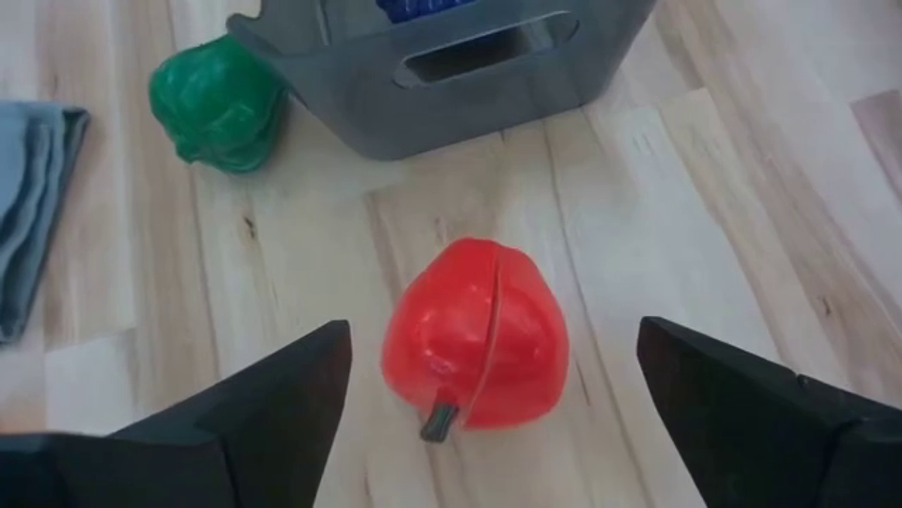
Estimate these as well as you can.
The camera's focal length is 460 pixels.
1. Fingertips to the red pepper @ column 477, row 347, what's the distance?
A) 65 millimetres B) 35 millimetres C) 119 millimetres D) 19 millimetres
D) 19 millimetres
